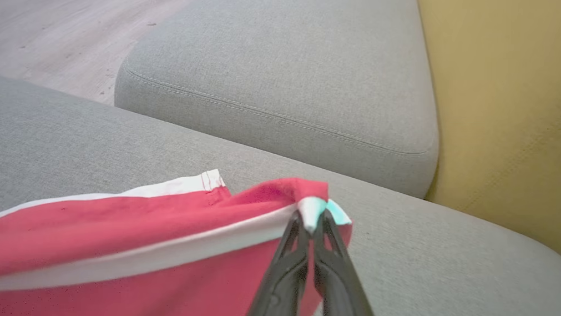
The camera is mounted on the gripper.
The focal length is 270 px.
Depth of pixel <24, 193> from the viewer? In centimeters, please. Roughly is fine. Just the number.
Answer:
25
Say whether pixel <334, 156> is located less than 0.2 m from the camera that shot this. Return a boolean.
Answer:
False
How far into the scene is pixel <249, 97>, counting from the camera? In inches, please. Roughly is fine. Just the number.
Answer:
18
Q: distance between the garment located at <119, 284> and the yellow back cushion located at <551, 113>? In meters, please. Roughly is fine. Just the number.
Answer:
0.46
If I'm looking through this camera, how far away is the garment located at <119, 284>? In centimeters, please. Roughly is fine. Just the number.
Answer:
18
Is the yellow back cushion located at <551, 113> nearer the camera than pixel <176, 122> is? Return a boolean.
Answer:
True
